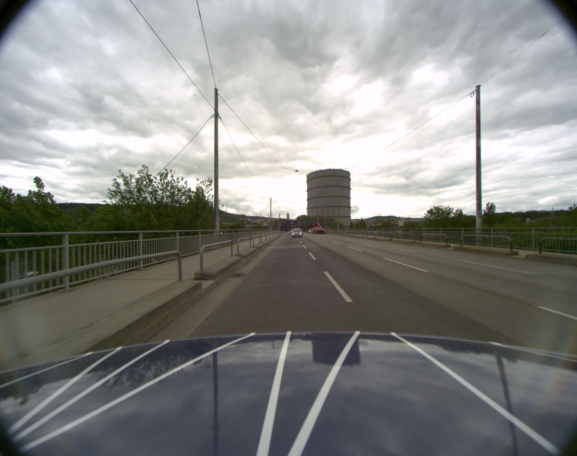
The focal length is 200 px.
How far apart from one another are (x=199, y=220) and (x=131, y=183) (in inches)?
191

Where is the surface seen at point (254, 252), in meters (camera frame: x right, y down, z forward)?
(-2.05, 1.29, 11.83)

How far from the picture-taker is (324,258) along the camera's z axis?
1033cm

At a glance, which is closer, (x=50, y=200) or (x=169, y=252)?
(x=169, y=252)

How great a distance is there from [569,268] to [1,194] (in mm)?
28046

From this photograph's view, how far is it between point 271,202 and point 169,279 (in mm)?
54479

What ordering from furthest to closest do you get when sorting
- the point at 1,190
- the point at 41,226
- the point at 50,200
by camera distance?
the point at 50,200 → the point at 41,226 → the point at 1,190

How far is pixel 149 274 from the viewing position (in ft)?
22.2

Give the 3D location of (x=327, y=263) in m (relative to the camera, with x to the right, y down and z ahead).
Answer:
(1.64, 1.46, 8.88)

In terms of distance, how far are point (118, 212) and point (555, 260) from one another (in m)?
23.9

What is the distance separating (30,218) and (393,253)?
22052 millimetres

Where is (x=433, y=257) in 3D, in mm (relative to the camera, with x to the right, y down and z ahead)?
(7390, 1396, 10440)

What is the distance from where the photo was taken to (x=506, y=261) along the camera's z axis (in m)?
9.40

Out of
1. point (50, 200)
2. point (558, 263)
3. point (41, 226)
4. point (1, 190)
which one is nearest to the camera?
point (558, 263)

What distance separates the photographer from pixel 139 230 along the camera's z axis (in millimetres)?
11724

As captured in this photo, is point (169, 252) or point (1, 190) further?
point (1, 190)

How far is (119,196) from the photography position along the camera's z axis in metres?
14.2

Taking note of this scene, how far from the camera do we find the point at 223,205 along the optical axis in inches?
718

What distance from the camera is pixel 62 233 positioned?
47.2 feet

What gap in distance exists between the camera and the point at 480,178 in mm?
15009

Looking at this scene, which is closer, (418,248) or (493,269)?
(493,269)

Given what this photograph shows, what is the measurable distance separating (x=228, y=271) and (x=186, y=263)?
3322mm

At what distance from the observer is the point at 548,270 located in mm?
7431
